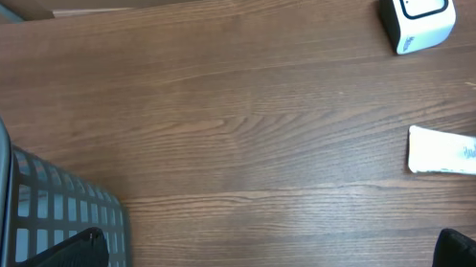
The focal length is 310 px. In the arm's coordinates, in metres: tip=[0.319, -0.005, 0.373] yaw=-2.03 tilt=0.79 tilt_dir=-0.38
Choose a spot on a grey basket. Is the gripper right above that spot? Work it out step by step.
Grey basket: pixel (29, 205)
Going straight down, the gripper lands at: (284, 243)
Error right in the picture ≈ -0.219 m
Error up in the picture ≈ 0.029 m
Picture right, in the arm's axes = (cos(yaw), sin(yaw)) = (cos(-2.03), sin(-2.03)) = (-0.443, -0.896)
Picture up, in the arm's axes = (-sin(yaw), cos(yaw)) = (0.896, -0.443)
Move = error right · picture right + error up · picture up = -0.219 · (-0.443, -0.896) + 0.029 · (0.896, -0.443) = (0.123, 0.183) m
New position = tip + move = (0.319, -0.005) + (0.123, 0.183) = (0.442, 0.178) m
Distance to move = √(0.123² + 0.183²) = 0.220 m
Lined up (within 0.02 m)? 0.220 ≥ 0.02, so no
